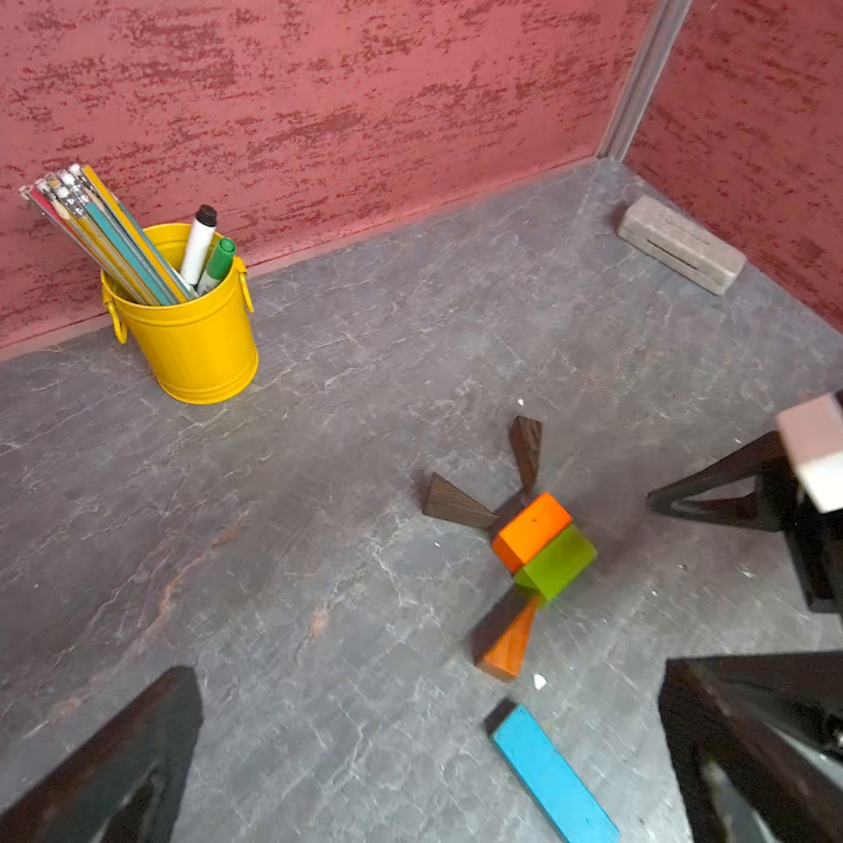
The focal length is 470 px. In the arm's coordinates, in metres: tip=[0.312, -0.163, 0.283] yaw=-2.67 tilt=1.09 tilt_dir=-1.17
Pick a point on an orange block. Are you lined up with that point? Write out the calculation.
Orange block: pixel (532, 529)
Spot straight below the gripper: (382, 752)
Error right in the picture: about 0.112 m
Error up in the picture: about 0.140 m
Picture right, in the arm's axes = (cos(yaw), sin(yaw)) = (cos(-2.67), sin(-2.67)) = (-0.891, -0.454)
Picture up, in the arm's axes = (-sin(yaw), cos(yaw)) = (0.454, -0.891)
Move = error right * picture right + error up * picture up = 0.112 * (-0.891, -0.454) + 0.140 * (0.454, -0.891) = (-0.036, -0.176) m
New position = tip + move = (0.312, -0.163) + (-0.036, -0.176) = (0.276, -0.339) m
Length of the move = sqrt((-0.036)^2 + (-0.176)^2) = 0.180 m
Lined up (within 0.02 m)? 0.180 >= 0.02, so no
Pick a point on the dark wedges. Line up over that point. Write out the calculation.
Dark wedges: pixel (459, 503)
Spot straight below the gripper: (382, 752)
Error right in the picture: about 0.054 m
Error up in the picture: about 0.159 m
Picture right, in the arm's axes = (cos(yaw), sin(yaw)) = (cos(-2.67), sin(-2.67)) = (-0.891, -0.454)
Picture up, in the arm's axes = (-sin(yaw), cos(yaw)) = (0.454, -0.891)
Move = error right * picture right + error up * picture up = 0.054 * (-0.891, -0.454) + 0.159 * (0.454, -0.891) = (0.024, -0.166) m
New position = tip + move = (0.312, -0.163) + (0.024, -0.166) = (0.336, -0.329) m
Length of the move = sqrt(0.024^2 + (-0.166)^2) = 0.168 m
Lined up already (within 0.02 m)? 0.168 >= 0.02, so no
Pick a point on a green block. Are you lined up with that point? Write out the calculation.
Green block: pixel (556, 566)
Spot straight below the gripper: (382, 752)
Error right in the picture: about 0.130 m
Error up in the picture: about 0.113 m
Picture right, in the arm's axes = (cos(yaw), sin(yaw)) = (cos(-2.67), sin(-2.67)) = (-0.891, -0.454)
Picture up, in the arm's axes = (-sin(yaw), cos(yaw)) = (0.454, -0.891)
Move = error right * picture right + error up * picture up = 0.130 * (-0.891, -0.454) + 0.113 * (0.454, -0.891) = (-0.065, -0.160) m
New position = tip + move = (0.312, -0.163) + (-0.065, -0.160) = (0.247, -0.323) m
Length of the move = sqrt((-0.065)^2 + (-0.160)^2) = 0.173 m
Lined up (within 0.02 m)? 0.173 >= 0.02, so no
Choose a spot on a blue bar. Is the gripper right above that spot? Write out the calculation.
Blue bar: pixel (554, 777)
Spot straight below the gripper: (382, 752)
Error right in the picture: about 0.113 m
Error up in the picture: about -0.013 m
Picture right, in the arm's axes = (cos(yaw), sin(yaw)) = (cos(-2.67), sin(-2.67)) = (-0.891, -0.454)
Picture up, in the arm's axes = (-sin(yaw), cos(yaw)) = (0.454, -0.891)
Move = error right * picture right + error up * picture up = 0.113 * (-0.891, -0.454) + (-0.013) * (0.454, -0.891) = (-0.107, -0.040) m
New position = tip + move = (0.312, -0.163) + (-0.107, -0.040) = (0.205, -0.203) m
Length of the move = sqrt((-0.107)^2 + (-0.040)^2) = 0.114 m
Lined up (within 0.02 m)? 0.114 >= 0.02, so no
